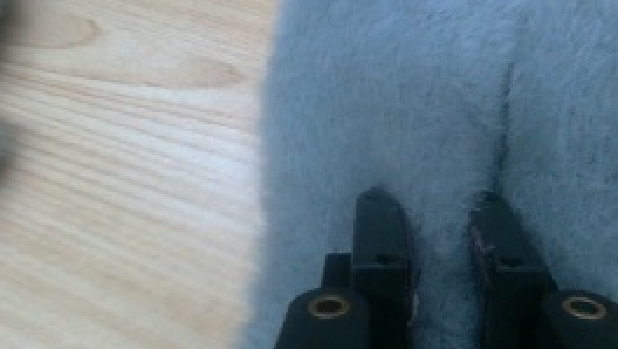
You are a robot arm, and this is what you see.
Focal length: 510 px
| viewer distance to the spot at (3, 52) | 17.0 centimetres |
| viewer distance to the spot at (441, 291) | 9.0 centimetres |
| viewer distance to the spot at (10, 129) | 15.6 centimetres |
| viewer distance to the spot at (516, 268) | 7.2 centimetres |
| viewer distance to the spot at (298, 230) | 10.6 centimetres |
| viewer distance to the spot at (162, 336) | 12.1 centimetres |
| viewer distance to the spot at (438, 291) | 9.0 centimetres |
